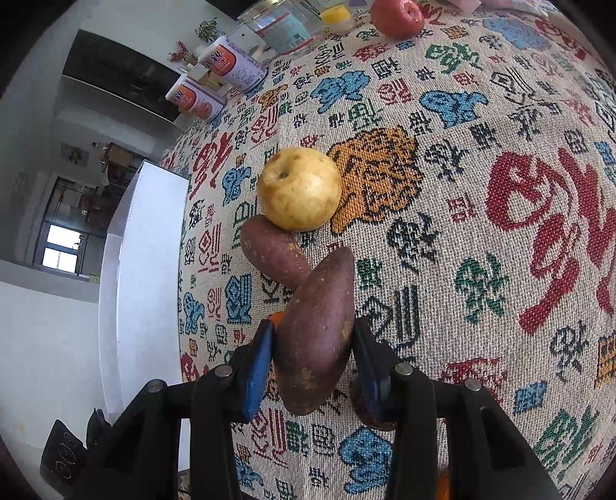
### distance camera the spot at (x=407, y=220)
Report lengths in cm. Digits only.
15.3

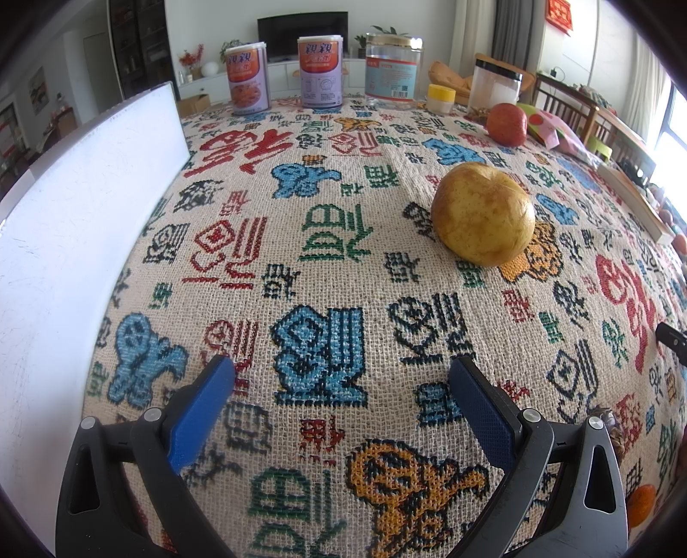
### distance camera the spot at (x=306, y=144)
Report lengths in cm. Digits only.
25.3

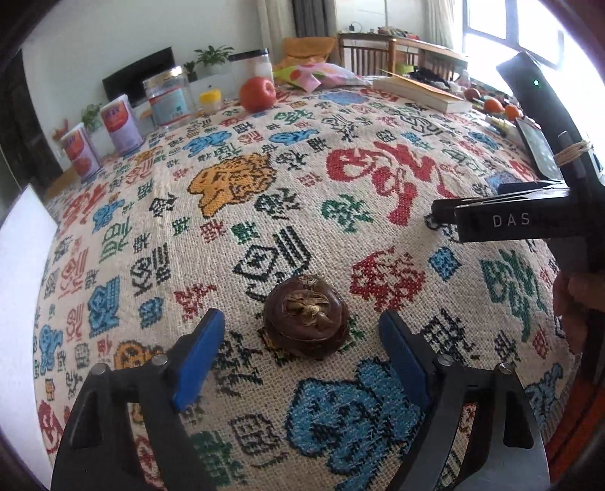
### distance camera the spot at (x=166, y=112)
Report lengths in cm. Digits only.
34.6

